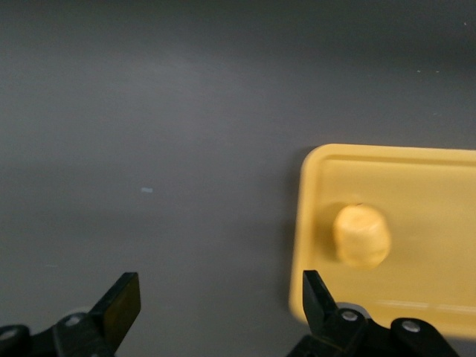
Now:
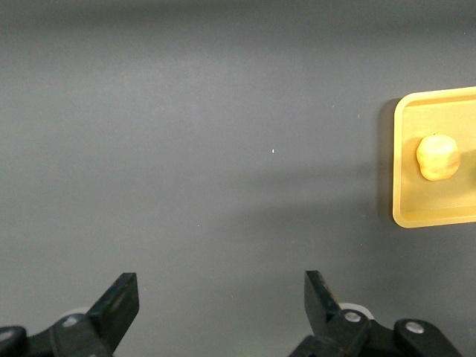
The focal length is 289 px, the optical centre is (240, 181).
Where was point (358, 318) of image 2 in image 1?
on the gripper
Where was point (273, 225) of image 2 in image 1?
[140, 283]
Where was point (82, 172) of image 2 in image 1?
out of view
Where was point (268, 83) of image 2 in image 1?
[145, 101]
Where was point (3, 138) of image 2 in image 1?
out of view
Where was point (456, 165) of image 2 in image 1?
[381, 255]
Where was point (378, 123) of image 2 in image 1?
[287, 176]
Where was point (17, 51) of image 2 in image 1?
out of view
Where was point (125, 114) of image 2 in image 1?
out of view
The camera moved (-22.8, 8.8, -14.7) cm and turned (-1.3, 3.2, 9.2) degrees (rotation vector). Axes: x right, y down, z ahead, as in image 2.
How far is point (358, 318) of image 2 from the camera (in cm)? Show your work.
Same point in image 1: it moves with the camera, so can't triangulate
Depth ≈ 10.3 cm
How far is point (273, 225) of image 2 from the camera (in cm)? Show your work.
Same point in image 1: (140, 283)
Lens distortion: small
Without the rotation = (140, 283) rotated by (1.3, -3.2, -9.2) degrees = (140, 294)
Disparity in x = 140 − 273 = -133 px
Pixels from centre = 140 − 240 = -100 px
Depth = (focal length × move right − pixels from centre × move ahead) ÷ disparity = (289 × (-22.8) − (-100) × (-14.7)) ÷ (-133) = (-6589.2 − 1470) ÷ (-133) = -8059.2 ÷ (-133) = 60.6 cm
